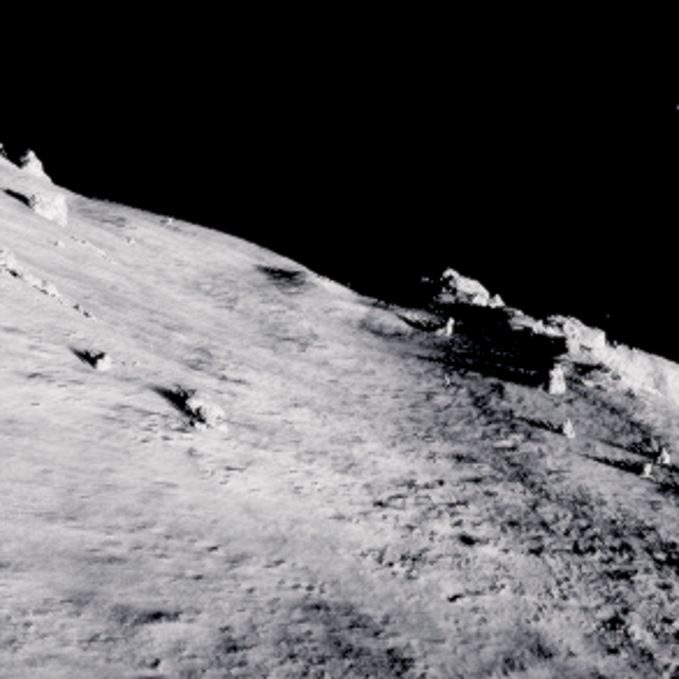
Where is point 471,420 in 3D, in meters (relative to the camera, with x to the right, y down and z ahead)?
(10.87, 6.36, 58.61)

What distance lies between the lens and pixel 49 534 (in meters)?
13.4

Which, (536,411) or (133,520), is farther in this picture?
(536,411)

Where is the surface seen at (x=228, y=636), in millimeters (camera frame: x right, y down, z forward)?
(-1504, 4381, 12014)

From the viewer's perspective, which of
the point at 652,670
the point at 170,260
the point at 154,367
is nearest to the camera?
the point at 652,670

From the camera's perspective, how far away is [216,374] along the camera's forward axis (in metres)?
37.0

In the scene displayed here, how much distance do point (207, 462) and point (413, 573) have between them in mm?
6416

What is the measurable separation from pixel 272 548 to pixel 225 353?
29.8 meters

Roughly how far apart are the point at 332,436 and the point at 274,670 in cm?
2288

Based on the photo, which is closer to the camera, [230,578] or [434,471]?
[230,578]

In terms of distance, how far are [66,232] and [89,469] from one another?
166ft

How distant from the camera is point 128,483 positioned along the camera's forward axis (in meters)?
17.4

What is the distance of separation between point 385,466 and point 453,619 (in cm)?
1527

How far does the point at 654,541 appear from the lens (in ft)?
111

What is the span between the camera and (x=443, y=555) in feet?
71.7

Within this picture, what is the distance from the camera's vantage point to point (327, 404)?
44.6 meters

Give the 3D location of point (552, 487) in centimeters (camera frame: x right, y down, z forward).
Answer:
(1212, 823, 4080)

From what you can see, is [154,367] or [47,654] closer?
[47,654]

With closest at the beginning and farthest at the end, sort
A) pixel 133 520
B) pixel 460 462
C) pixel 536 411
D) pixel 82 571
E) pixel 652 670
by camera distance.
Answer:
pixel 82 571
pixel 133 520
pixel 652 670
pixel 460 462
pixel 536 411

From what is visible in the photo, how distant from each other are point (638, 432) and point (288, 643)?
6416 centimetres

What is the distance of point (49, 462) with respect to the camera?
16571mm

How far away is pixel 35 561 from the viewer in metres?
12.2

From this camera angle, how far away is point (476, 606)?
18.2 meters
